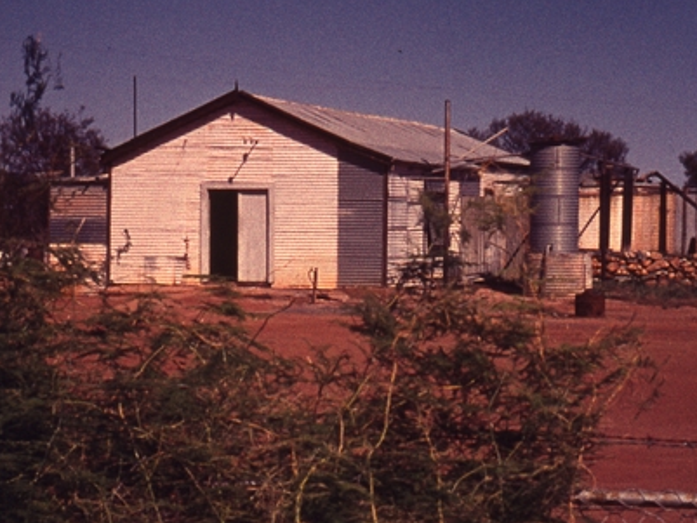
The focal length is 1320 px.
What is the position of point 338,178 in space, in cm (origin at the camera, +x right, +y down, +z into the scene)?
(-25, -199, 3167)

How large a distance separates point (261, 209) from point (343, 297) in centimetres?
445

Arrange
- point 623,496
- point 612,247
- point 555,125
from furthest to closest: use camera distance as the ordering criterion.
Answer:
point 555,125 → point 612,247 → point 623,496

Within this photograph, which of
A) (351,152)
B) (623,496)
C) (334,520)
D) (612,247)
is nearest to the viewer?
(334,520)

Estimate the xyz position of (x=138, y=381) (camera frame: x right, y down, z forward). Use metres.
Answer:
(-0.51, 0.29, 3.17)

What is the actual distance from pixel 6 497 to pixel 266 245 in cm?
2891

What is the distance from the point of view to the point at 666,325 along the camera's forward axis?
23.3 m

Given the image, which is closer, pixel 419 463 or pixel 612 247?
pixel 419 463

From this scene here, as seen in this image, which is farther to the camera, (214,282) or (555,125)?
(555,125)

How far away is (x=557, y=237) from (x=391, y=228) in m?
4.05

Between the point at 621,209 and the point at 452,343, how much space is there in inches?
1589

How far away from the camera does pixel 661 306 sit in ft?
92.8

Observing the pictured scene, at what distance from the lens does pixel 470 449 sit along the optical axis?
3.32 m

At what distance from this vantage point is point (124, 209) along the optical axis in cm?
3247

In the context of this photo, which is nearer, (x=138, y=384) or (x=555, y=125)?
(x=138, y=384)

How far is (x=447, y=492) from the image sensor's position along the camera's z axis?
3076mm

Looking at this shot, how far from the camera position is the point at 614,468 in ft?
30.5

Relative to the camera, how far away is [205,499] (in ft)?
10.1

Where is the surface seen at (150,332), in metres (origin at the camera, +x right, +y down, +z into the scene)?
(-0.52, 0.19, 3.43)

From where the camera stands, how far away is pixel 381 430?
3.26 meters

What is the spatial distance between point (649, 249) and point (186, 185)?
1727 cm

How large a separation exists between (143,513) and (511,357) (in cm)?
103

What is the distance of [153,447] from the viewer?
3.17 meters
